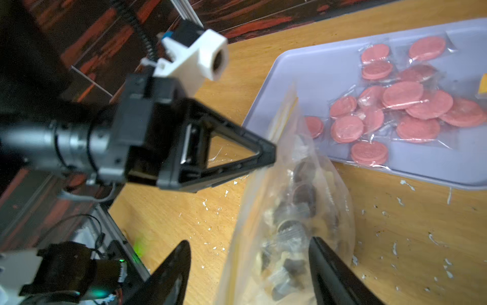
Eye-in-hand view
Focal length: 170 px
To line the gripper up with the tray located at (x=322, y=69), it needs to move 17 cm right.
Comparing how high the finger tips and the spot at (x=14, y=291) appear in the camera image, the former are higher.
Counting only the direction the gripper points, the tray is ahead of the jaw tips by 36 cm.
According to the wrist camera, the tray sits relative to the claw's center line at 7 cm up.
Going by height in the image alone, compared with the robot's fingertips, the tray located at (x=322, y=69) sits higher.
